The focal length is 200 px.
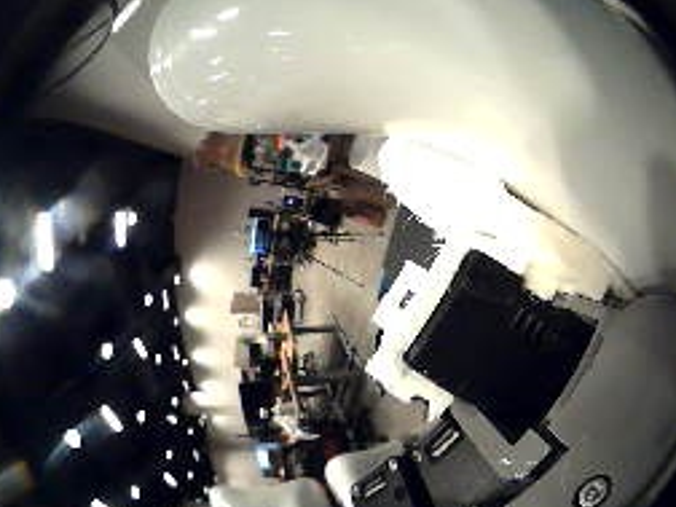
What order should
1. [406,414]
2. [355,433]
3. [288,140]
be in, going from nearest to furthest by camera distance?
[288,140] → [406,414] → [355,433]

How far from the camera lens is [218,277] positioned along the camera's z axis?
18.478 feet

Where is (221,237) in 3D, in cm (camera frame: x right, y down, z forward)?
(-339.8, -49.0, 557.9)

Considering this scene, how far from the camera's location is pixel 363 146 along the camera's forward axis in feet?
3.288

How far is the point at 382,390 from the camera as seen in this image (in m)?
1.638

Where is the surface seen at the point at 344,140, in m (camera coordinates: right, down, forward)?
(0.026, -0.664, 1.121)

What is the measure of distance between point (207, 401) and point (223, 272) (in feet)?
15.605

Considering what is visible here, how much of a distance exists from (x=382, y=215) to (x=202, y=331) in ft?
21.365

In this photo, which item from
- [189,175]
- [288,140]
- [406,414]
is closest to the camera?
[288,140]

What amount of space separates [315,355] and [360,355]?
176.2 centimetres

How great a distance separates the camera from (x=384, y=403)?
5.139ft

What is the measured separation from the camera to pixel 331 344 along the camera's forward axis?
2913 millimetres

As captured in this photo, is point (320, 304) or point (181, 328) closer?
point (320, 304)

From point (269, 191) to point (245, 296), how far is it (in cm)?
309.5

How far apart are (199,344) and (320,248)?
17.530 feet

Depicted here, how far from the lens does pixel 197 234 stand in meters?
5.391

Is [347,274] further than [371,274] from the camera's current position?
Yes

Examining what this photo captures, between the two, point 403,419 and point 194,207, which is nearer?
point 403,419

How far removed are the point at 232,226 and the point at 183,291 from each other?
248.3 cm

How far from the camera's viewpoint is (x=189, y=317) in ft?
17.768

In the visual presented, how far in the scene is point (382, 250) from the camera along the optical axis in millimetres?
2017

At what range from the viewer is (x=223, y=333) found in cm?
570.7

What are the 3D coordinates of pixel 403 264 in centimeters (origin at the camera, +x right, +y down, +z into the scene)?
(17.8, 2.9, 53.8)
